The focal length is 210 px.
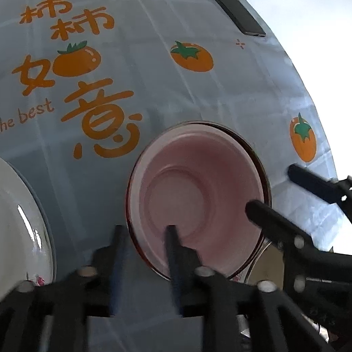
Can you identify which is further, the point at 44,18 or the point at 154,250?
the point at 44,18

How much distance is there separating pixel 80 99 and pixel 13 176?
106 millimetres

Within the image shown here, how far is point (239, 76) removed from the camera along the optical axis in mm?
272

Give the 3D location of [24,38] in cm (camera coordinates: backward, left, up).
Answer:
(-16.9, 18.4, 18.1)

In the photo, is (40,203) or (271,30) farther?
(271,30)

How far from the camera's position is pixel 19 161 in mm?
156

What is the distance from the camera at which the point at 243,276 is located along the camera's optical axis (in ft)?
0.74

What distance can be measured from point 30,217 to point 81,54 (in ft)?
0.62

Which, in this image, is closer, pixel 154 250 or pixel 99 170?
pixel 154 250

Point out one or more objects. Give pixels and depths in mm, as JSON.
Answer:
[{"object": "pale pink plastic bowl", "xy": [200, 202], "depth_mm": 198}, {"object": "dark red bowl", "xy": [257, 161], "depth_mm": 175}]

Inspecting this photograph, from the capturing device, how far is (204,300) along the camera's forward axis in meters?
0.07

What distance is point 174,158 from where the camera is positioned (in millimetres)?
172

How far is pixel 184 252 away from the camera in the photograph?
0.308 feet

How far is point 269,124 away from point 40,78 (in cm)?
30.1

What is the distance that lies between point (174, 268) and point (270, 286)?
42mm

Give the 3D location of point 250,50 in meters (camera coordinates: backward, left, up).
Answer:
(-0.299, -0.139, 0.214)

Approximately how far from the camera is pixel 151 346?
17.4 cm

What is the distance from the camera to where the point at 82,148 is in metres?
0.18
